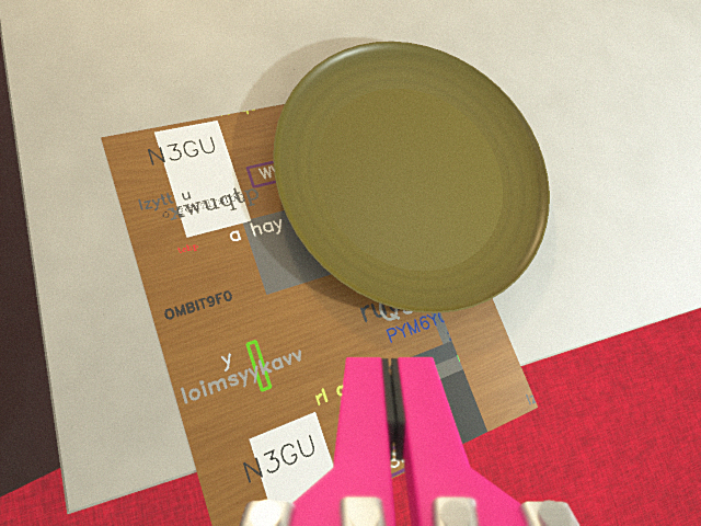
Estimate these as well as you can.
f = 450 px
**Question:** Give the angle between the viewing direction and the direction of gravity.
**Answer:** 20°.

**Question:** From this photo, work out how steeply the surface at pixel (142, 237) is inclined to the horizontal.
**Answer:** 0°.

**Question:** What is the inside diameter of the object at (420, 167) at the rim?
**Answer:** 25.6 centimetres.

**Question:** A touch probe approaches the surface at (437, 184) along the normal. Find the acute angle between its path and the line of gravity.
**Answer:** 0°.

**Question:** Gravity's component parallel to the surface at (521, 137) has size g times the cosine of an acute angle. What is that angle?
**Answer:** 63°.

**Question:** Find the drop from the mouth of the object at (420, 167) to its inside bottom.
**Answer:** 1.6 centimetres.

